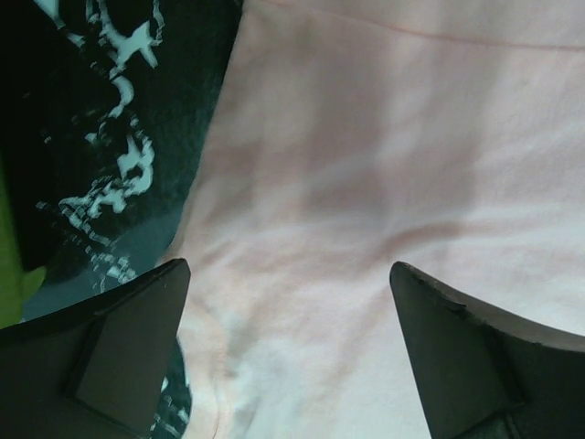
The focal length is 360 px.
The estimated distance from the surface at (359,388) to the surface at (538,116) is 7 in.
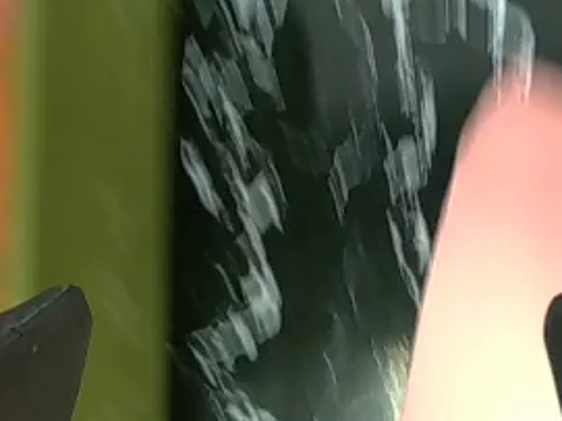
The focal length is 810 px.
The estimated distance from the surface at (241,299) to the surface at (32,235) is 6 in.
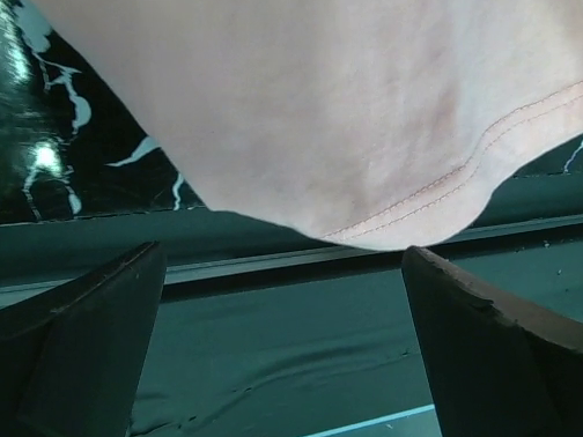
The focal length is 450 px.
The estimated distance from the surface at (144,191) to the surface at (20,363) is 3 in.
